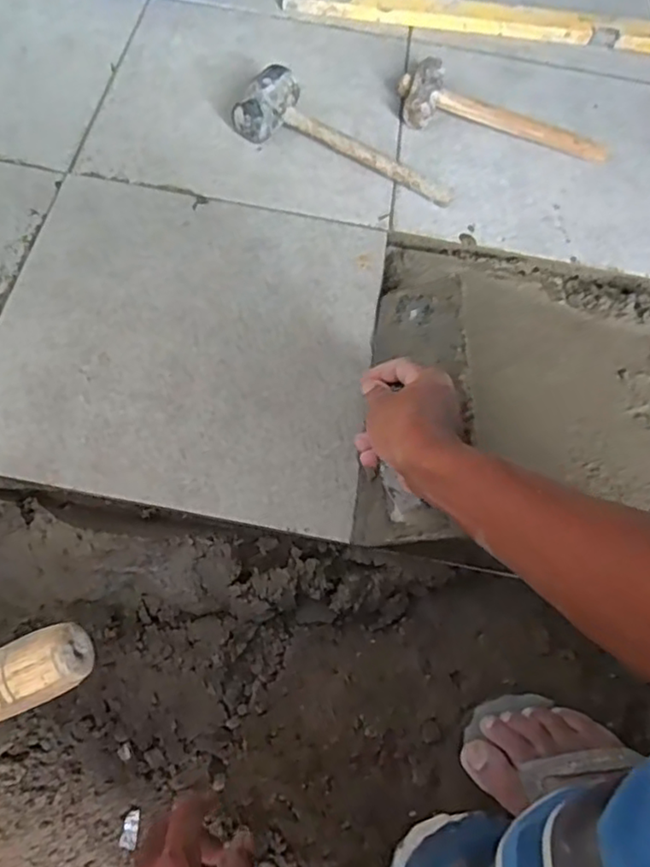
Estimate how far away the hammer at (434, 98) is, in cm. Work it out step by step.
Edge pixels: (402, 111), (605, 150)
Real size across the line of sight ≈ 28.2 cm
Size in the image = √((605 − 402)² + (150 − 111)²) = 207 px
Focal length ≈ 620 px
Distance from the camera = focal length × real size ÷ size in the image = 620 × 28.2 ÷ 207 = 84.5 cm
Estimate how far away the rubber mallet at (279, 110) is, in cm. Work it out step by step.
Edge pixels: (266, 67), (446, 206)
Real size across the line of sight ≈ 28.4 cm
Size in the image = √((446 − 266)² + (206 − 67)²) = 227 px
Distance from the camera = focal length × real size ÷ size in the image = 620 × 28.4 ÷ 227 = 77.6 cm
